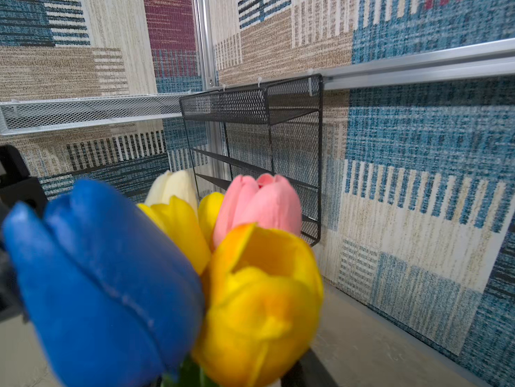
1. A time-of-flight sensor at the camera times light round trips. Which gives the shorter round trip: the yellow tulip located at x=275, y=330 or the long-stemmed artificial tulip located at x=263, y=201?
the yellow tulip
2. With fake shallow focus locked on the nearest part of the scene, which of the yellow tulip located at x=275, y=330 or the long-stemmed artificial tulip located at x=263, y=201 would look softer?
the long-stemmed artificial tulip
